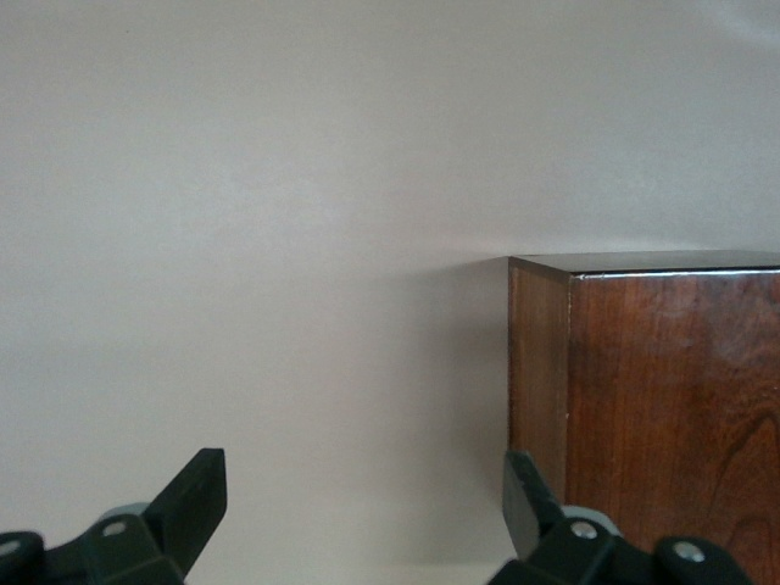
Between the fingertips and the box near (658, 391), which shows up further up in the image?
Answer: the box near (658, 391)
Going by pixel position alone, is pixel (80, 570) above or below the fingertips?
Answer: below
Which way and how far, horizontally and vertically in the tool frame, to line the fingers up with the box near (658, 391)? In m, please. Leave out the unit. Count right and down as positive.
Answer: [0.218, 0.029]
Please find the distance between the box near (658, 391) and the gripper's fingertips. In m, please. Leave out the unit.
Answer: 0.299
